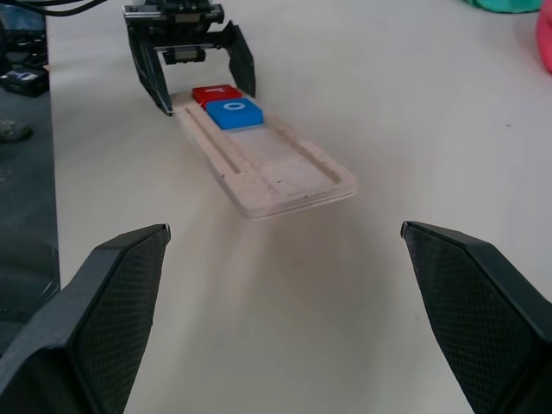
How much distance separates the camera from the spot at pixel (254, 285) in meters? Round it. Answer: 0.20 metres
Find the depth of the spot at pixel (447, 316). In meters, please. Round it. Answer: 0.08 metres
Which is further into the scene, the spot at pixel (58, 192) or the spot at pixel (486, 380)? Answer: The spot at pixel (58, 192)
Measure how far the spot at pixel (499, 398) and the spot at pixel (447, 316) are from each other. In meters, please. Round it. Answer: 0.02 metres
